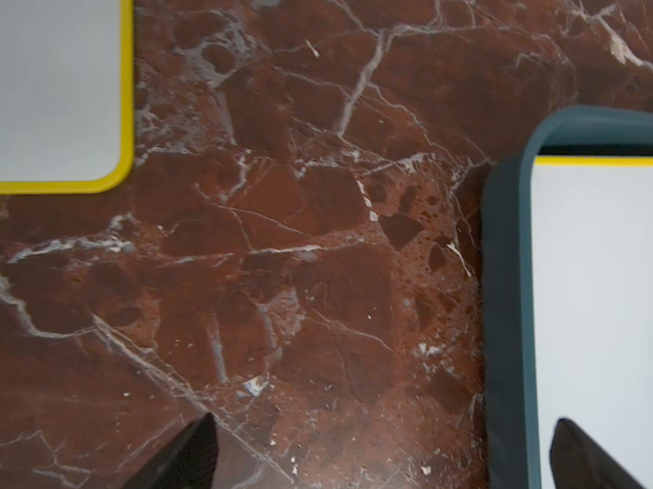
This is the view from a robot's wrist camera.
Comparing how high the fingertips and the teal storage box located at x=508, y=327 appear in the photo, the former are lower.
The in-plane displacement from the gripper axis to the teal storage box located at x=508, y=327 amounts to 7.5 cm right and 6.5 cm down.
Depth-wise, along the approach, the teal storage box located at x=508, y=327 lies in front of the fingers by 11.2 cm.
